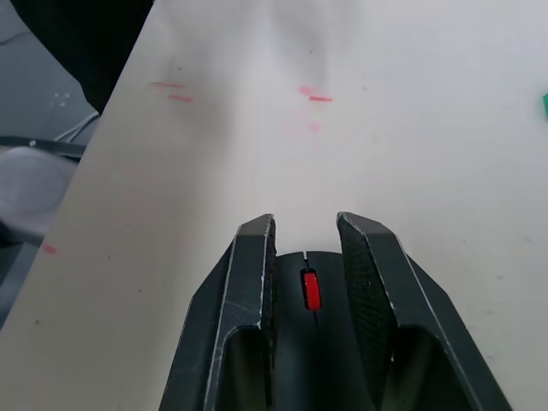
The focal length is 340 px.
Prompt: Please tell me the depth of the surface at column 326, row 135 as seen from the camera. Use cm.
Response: 19.1 centimeters

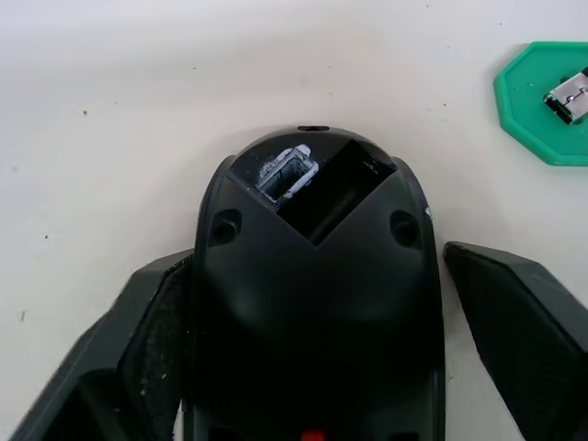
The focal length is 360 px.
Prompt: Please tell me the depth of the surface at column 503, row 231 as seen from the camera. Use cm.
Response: 10.3 centimeters

